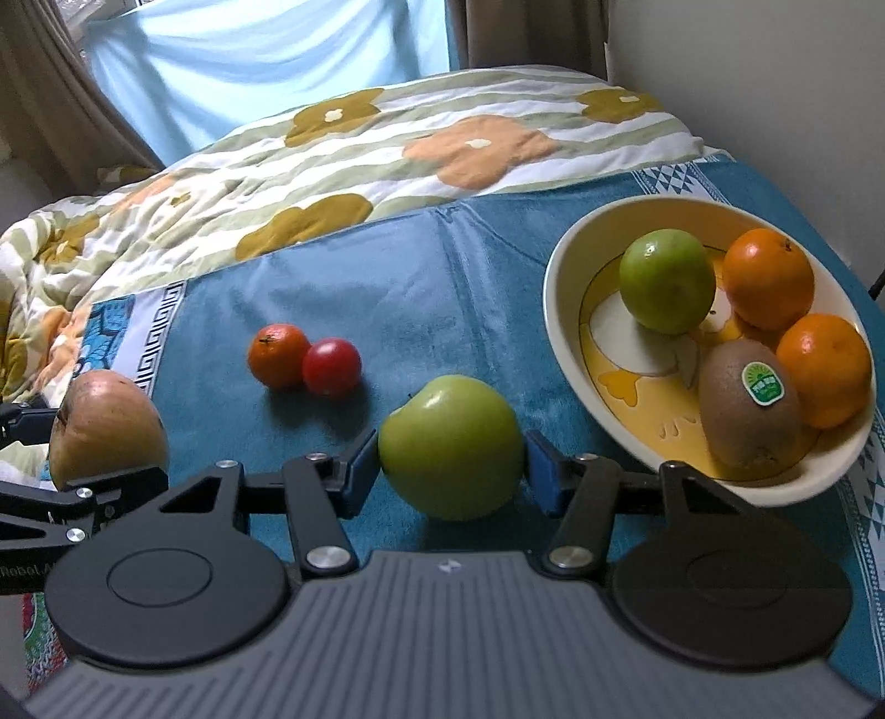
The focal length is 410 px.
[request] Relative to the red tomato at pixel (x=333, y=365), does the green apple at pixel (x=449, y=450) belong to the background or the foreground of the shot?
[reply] The foreground
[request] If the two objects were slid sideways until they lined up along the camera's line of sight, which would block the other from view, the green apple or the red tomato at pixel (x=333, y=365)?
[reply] The green apple
